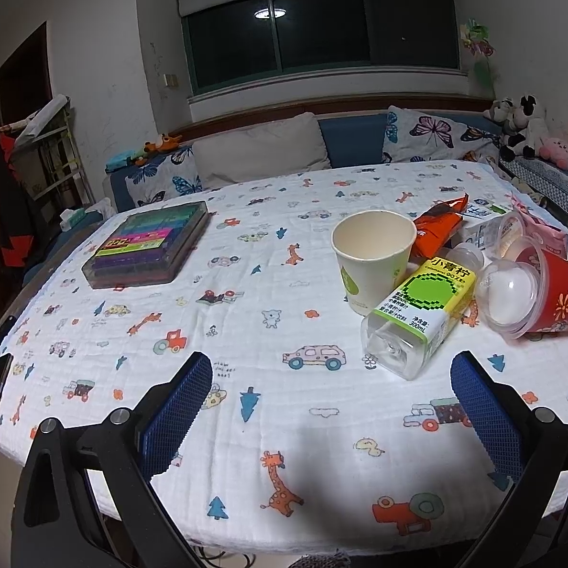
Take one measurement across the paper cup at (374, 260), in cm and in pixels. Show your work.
True size ≈ 5.9 cm
Edge pixels: (340, 270), (410, 250)
Size in pixels = √((410 - 340)² + (270 - 250)²) = 73 px
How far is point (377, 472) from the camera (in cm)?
16.2
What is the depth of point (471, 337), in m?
0.24
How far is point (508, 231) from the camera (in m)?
0.31
